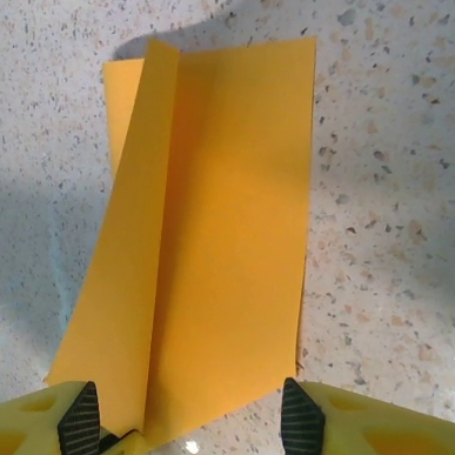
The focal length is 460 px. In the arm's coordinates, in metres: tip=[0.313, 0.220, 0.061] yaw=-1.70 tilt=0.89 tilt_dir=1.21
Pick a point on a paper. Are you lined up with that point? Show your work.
Paper: at (233, 222)
Spot straight below the gripper: (342, 321)
Error right in the image ~ -0.041 m
Error up in the image ~ 0.021 m
Image right, in the arm's axes = (cos(yaw), sin(yaw)) = (cos(-1.70), sin(-1.70)) = (-0.129, -0.992)
Image up, in the arm's axes = (-sin(yaw), cos(yaw)) = (0.992, -0.129)
Move = error right * image right + error up * image up = -0.041 * (-0.129, -0.992) + 0.021 * (0.992, -0.129) = (0.026, 0.038) m
Target = tip + move = (0.313, 0.220) + (0.026, 0.038) = (0.339, 0.258) m
Distance to move = sqrt(0.026**2 + 0.038**2) = 0.046 m
Lined up (within 0.02 m)? 0.046 >= 0.02, so no
